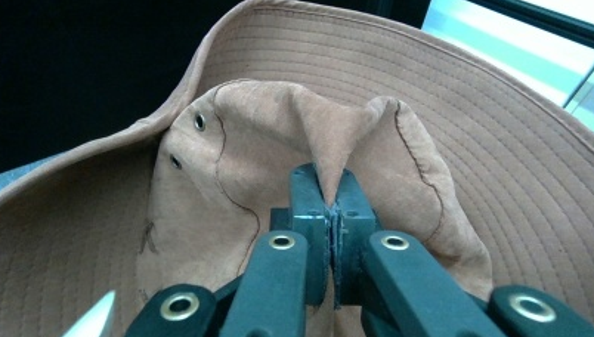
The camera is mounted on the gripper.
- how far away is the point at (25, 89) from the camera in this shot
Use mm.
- 1016 mm
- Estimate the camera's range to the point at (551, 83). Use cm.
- 120.5 cm
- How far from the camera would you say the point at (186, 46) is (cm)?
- 123.5 cm
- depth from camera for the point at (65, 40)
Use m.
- 0.995 m
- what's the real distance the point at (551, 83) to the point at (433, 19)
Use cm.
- 51.4 cm
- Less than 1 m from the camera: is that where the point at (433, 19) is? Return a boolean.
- false
